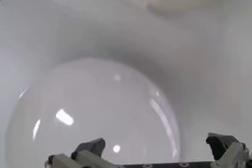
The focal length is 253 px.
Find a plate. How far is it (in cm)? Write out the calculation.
Pixel: (88, 129)
Edges: (6, 149), (166, 97)
Apparent size = sqrt((166 - 6)^2 + (149 - 97)^2) = 168 px
Real size ≈ 30.2 cm
Depth = focal length * real size / apparent size = 253 * 30.2 / 168 = 45.5 cm
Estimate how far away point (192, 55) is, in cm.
50.1
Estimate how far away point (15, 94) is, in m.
0.448
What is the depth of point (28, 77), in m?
0.451
